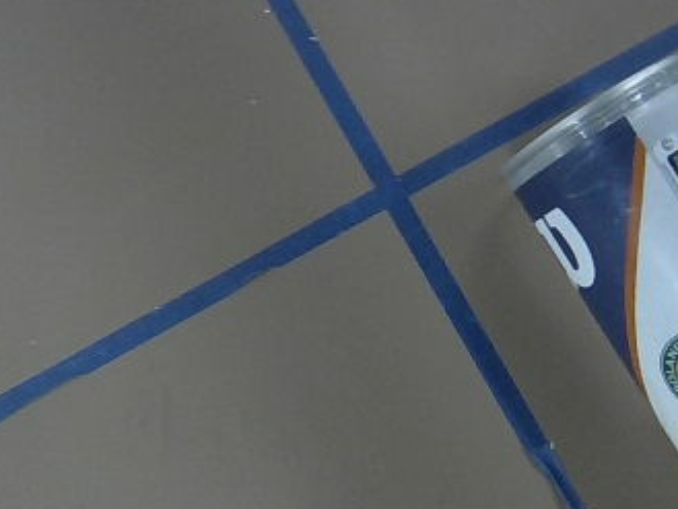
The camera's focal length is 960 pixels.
Query: Need depth of pixel (40, 44) from the camera. Measure in m.
Result: 0.40 m
Query: I'd like the distance from the camera to pixel (545, 244). Measure in m.
Result: 0.40 m
Query: In this picture, how far from the camera is pixel (411, 73), in m?
Result: 0.40 m
